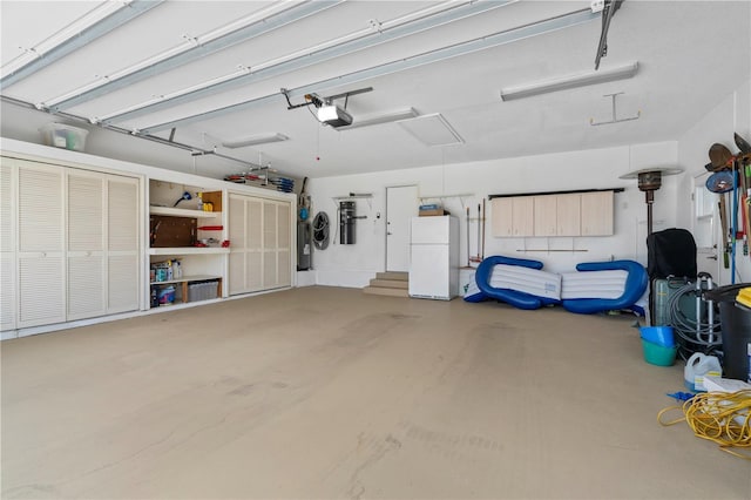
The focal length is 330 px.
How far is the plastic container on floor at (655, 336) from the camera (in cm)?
302.3
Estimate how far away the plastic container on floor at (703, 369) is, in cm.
246.1
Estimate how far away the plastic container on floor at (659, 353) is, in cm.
300.6
